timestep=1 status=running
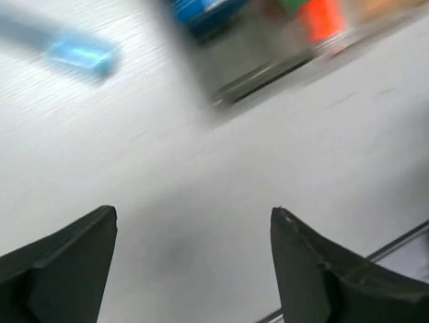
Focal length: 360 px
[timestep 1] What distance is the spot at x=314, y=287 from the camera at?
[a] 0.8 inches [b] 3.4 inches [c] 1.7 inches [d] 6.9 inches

[b]

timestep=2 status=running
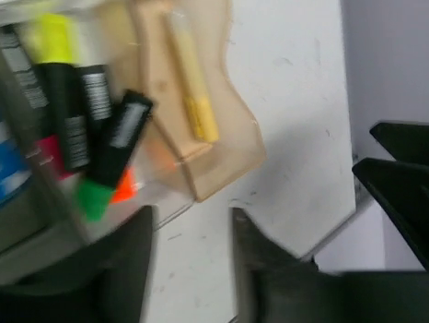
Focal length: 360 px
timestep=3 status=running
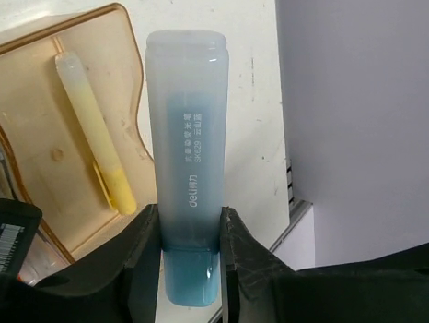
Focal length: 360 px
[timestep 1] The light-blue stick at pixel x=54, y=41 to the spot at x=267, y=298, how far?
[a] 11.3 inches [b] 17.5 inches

[a]

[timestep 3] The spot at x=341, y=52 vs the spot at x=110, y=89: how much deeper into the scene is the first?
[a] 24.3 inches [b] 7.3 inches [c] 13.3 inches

[b]

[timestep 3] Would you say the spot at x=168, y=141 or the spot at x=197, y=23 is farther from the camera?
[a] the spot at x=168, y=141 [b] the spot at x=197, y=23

[b]

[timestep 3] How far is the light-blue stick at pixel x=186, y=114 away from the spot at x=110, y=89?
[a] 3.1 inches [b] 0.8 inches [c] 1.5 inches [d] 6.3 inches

[d]

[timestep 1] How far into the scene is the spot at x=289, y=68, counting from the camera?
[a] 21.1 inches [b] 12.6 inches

[b]

